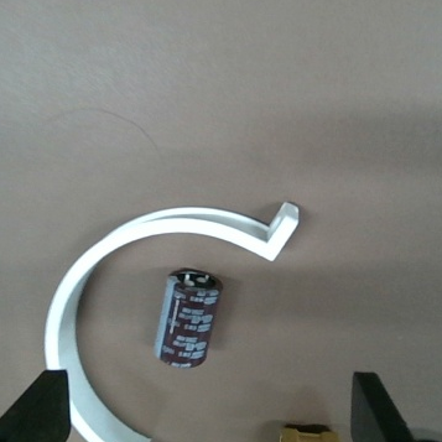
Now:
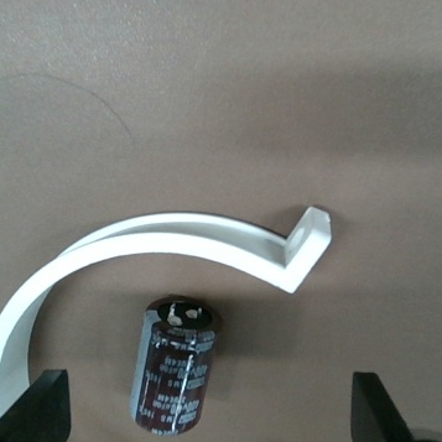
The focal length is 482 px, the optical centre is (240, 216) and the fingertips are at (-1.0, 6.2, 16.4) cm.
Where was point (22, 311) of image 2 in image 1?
[77, 280]
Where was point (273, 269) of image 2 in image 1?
[258, 244]
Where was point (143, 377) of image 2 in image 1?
[166, 323]
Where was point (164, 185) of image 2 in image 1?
[181, 187]
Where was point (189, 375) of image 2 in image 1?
[200, 321]
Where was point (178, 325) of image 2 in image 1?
[192, 285]
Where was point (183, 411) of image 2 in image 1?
[195, 349]
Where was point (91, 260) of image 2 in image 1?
[128, 240]
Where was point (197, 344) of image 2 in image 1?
[206, 298]
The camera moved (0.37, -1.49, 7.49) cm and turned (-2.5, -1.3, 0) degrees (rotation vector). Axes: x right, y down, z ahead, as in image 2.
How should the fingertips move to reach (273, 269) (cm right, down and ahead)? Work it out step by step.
In image 1: (258, 244)
Lens distortion: small
Without the rotation = (258, 244) rotated by (2.5, 1.3, 0) degrees = (269, 223)
Parallax in y = 223 − 269 = -46 px
Pixels from centre = 223 − 216 = 7 px
Depth = (focal length × move down − pixels from centre × move ahead) ÷ parallax = (482 × (-1.49) − 7 × 7.49) ÷ (-46) = (-718.18 − 52.43) ÷ (-46) = -770.61 ÷ (-46) = 16.8 cm
Right of the camera = (x − centre x) × depth ÷ focal length = (273 − 240) × 16.8 ÷ 482 = 1.2 cm
Down from the camera = (y − centre y) × depth ÷ focal length = (269 − 216) × 16.8 ÷ 482 = 1.8 cm
From the fingertips = (right, down, depth) − fingertips = (1.2, 1.8, 16.8) − (-1.0, 6.2, 16.4) = (2.2, -4.4, 0.4) cm
Between the fingers? no
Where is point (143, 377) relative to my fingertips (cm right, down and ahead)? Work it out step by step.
In image 1: (166, 323)
Lens distortion: small
Without the rotation = (166, 323) rotated by (2.5, 1.3, 0) degrees = (178, 301)
Parallax in y = 301 − 377 = -76 px
Pixels from centre = 301 − 216 = 85 px
Depth = (focal length × move down − pixels from centre × move ahead) ÷ parallax = (482 × (-1.49) − 85 × 7.49) ÷ (-76) = (-718.18 − 636.65) ÷ (-76) = -1354.83 ÷ (-76) = 17.8 cm
Right of the camera = (x − centre x) × depth ÷ focal length = (143 − 240) × 17.8 ÷ 482 = -3.6 cm
Down from the camera = (y − centre y) × depth ÷ focal length = (377 − 216) × 17.8 ÷ 482 = 5.9 cm
From the fingertips = (right, down, depth) − fingertips = (-3.6, 5.9, 17.8) − (-1.0, 6.2, 16.4) = (-2.6, -0.3, 1.4) cm
Between the fingers? maybe
